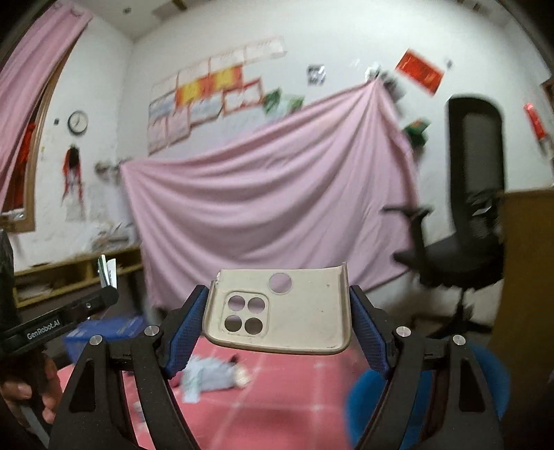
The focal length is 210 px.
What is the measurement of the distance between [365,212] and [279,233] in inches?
18.84

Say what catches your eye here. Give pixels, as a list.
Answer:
- black office chair (467, 242)
- blue cardboard box (104, 331)

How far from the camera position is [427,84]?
0.904 m

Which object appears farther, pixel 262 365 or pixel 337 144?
pixel 337 144

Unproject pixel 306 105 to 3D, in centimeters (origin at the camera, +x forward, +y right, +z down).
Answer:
(108.6, 18.2, -73.6)

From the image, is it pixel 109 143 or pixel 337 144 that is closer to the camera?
pixel 337 144

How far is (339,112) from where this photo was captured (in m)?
1.021

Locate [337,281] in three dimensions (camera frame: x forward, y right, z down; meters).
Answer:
(0.099, 0.030, 0.025)

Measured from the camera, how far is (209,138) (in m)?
1.210

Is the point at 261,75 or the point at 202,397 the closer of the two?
the point at 202,397

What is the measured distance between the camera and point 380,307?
43.29 inches

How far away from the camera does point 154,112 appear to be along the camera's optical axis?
1.278 metres

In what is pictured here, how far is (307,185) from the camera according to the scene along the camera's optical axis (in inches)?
42.49

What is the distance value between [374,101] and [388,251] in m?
0.869

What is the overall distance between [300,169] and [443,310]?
1.292m

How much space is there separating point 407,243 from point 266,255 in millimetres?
804

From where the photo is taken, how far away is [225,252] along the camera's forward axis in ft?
3.890

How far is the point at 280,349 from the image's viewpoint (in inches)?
3.32
